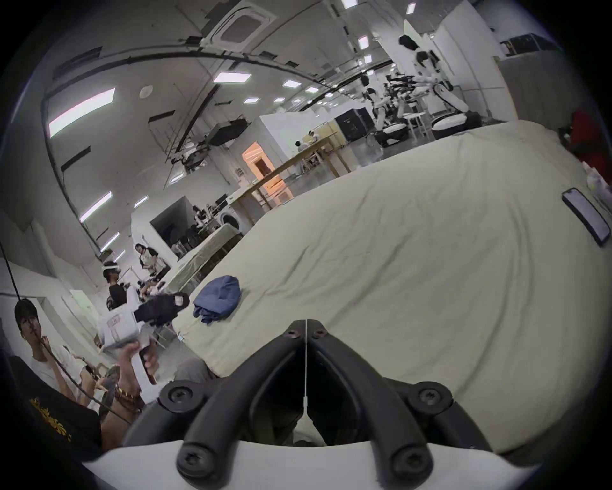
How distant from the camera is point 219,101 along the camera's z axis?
5.765 m

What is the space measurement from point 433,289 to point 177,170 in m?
8.685

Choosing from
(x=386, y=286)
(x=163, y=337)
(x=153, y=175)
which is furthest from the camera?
(x=153, y=175)

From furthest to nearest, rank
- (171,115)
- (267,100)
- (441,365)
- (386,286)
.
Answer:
(267,100) → (171,115) → (386,286) → (441,365)

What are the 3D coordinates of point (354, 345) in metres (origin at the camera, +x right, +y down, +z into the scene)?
(0.069, 0.142, 0.227)

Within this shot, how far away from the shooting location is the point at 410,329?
0.647 feet

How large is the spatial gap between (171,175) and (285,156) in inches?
193.50

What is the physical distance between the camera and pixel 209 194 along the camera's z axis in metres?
6.961

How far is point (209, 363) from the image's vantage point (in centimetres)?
34.9

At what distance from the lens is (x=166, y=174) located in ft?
18.419

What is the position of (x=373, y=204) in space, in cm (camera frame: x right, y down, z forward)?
(21.2, -12.7, 53.4)

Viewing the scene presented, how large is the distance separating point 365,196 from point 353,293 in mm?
433

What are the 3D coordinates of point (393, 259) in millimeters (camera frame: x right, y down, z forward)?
(164, 26, 315)

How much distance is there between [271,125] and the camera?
6.271 meters

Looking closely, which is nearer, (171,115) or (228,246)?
(228,246)

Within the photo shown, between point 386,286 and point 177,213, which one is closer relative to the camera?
point 386,286

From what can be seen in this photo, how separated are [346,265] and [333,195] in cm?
54.3

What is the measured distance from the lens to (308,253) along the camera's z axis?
52.2cm

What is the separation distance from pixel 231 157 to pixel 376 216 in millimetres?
8762

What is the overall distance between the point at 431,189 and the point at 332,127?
819.1cm

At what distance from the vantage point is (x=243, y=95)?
19.925 feet

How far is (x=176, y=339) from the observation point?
1702mm

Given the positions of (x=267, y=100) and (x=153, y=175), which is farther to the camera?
(x=267, y=100)
